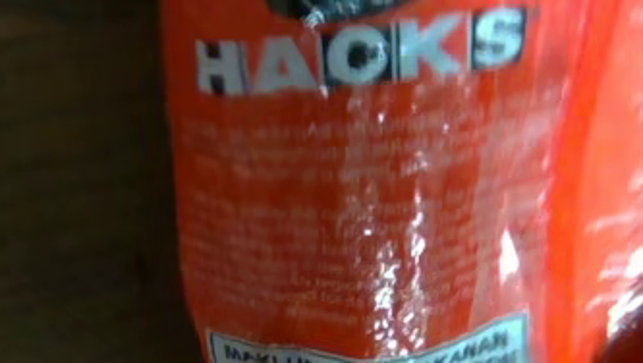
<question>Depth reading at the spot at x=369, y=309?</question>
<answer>approximately 7.5 cm</answer>
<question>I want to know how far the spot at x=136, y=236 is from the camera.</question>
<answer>approximately 9.1 cm</answer>
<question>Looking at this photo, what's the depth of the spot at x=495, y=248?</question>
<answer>approximately 7.9 cm</answer>
